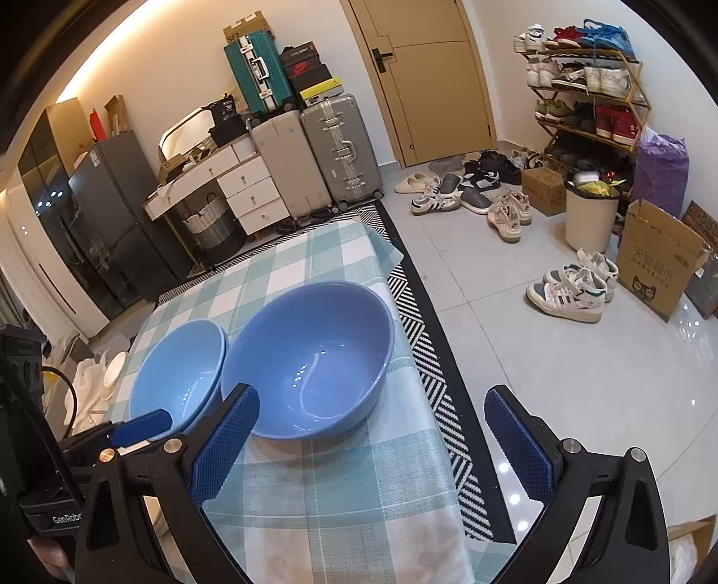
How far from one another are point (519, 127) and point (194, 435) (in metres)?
2.732

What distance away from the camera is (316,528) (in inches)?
8.30

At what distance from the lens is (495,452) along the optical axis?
598 millimetres

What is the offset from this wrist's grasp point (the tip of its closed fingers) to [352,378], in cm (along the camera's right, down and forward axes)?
(-2.2, 4.0, 17.7)

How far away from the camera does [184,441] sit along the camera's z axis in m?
0.063

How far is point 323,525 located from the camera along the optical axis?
0.695 feet

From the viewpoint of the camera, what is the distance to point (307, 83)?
136.2cm

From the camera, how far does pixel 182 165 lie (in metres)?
1.533

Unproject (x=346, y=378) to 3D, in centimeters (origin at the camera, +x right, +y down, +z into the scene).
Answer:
(-2.9, 7.7, 31.0)

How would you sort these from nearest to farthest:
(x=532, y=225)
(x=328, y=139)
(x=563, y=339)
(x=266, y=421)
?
(x=266, y=421)
(x=563, y=339)
(x=532, y=225)
(x=328, y=139)

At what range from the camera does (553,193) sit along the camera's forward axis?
113.1 cm

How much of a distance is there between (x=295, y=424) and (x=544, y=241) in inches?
51.86

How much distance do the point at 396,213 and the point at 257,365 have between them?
1.551 m

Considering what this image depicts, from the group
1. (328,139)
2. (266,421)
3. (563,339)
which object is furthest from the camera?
(328,139)

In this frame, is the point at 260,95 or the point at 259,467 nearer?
the point at 259,467

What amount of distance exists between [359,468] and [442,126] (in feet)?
8.586

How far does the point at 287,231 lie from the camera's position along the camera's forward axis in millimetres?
1950

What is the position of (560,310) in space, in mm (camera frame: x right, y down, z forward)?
(658, -2, 799)

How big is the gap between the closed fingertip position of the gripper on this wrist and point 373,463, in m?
0.171

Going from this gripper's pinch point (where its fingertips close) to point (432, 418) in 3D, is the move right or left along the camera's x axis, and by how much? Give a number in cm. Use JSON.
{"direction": "right", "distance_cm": 6.3}

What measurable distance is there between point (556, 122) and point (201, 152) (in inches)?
95.50

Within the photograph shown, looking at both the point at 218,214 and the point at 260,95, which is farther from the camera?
the point at 218,214

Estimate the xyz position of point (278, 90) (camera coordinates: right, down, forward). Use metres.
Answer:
(-0.619, -1.447, 1.305)

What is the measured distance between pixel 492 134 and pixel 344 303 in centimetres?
272.9

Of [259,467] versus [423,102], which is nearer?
[259,467]

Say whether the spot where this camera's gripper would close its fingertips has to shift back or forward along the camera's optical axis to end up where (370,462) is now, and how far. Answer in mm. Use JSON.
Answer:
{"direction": "forward", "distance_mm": 124}

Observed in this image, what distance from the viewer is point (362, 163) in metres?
1.702
